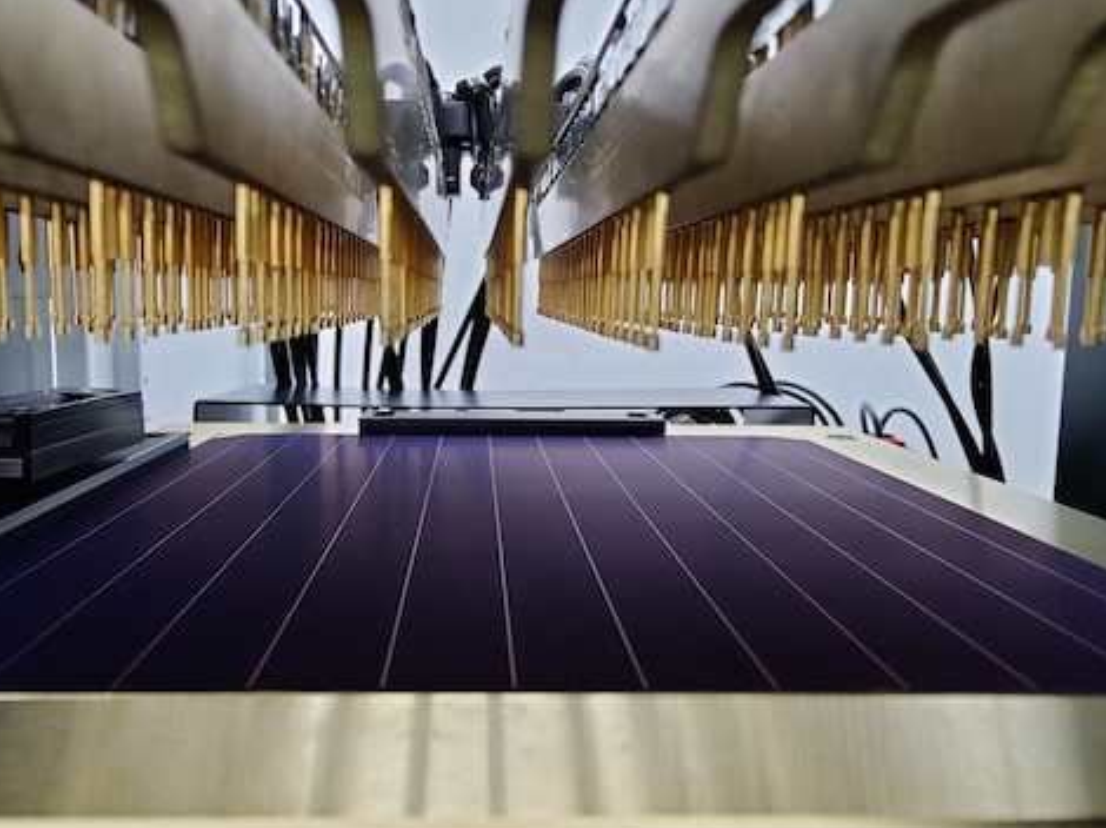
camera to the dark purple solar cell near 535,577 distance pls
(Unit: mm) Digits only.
114
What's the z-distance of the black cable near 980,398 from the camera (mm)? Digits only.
246
